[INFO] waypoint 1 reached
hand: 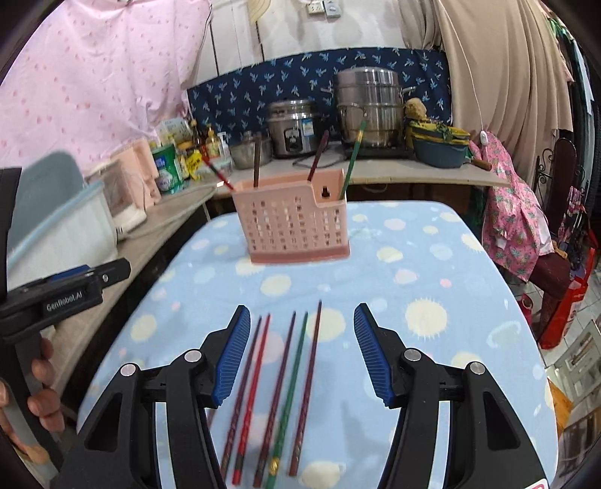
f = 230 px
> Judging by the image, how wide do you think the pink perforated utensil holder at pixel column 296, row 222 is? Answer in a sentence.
The real width of the pink perforated utensil holder at pixel column 296, row 222 is roughly 18.2 centimeters.
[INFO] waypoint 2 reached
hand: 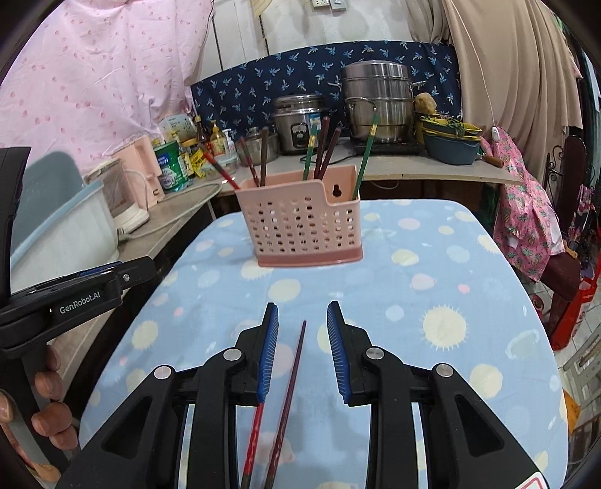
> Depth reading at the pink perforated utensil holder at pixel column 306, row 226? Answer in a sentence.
The pink perforated utensil holder at pixel column 306, row 226 is at a depth of 34.8 centimeters.
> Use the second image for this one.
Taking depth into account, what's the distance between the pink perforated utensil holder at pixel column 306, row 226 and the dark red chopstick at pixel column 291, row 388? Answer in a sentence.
The pink perforated utensil holder at pixel column 306, row 226 and the dark red chopstick at pixel column 291, row 388 are 22.5 centimeters apart.
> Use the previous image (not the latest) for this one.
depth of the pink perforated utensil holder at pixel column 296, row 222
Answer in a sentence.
The pink perforated utensil holder at pixel column 296, row 222 appears at a camera distance of 37.2 centimeters.
